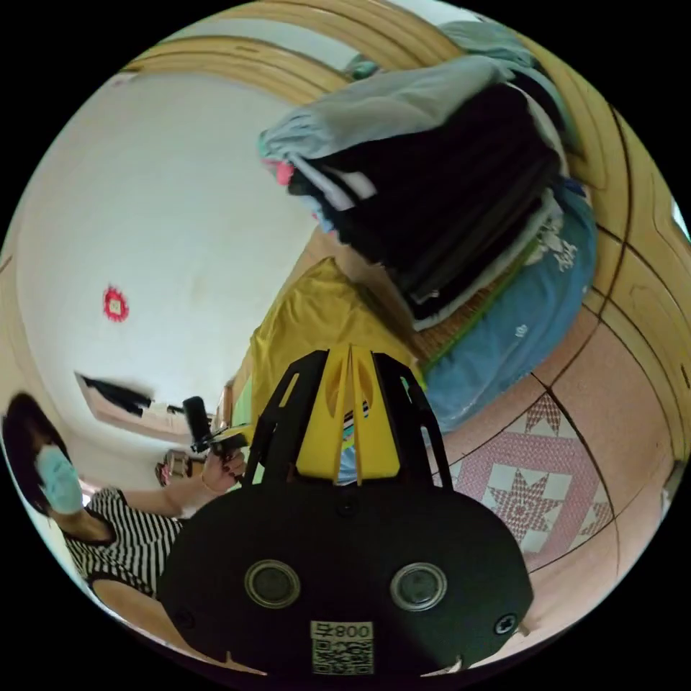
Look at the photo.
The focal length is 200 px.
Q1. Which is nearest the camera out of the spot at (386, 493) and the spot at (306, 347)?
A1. the spot at (386, 493)

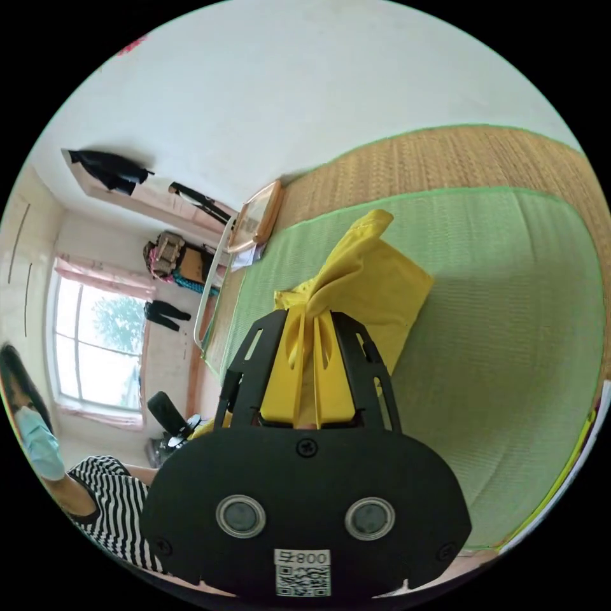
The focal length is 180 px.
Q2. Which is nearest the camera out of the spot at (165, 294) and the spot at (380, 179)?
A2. the spot at (380, 179)

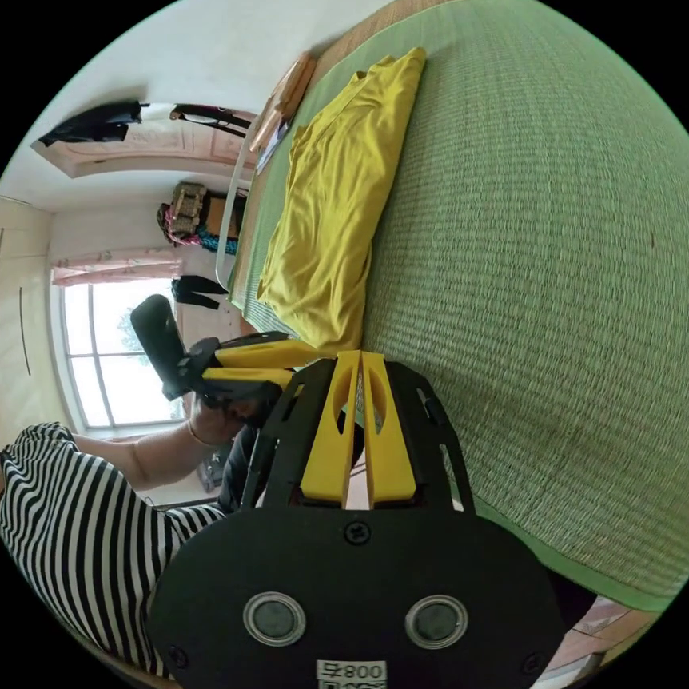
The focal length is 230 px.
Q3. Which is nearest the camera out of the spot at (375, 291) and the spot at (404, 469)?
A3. the spot at (404, 469)

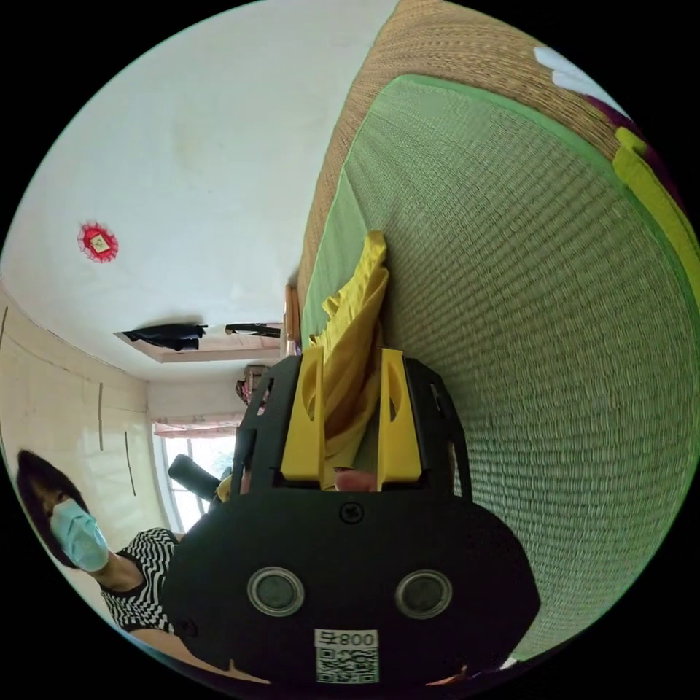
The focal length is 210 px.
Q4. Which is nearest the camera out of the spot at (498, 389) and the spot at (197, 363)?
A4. the spot at (498, 389)

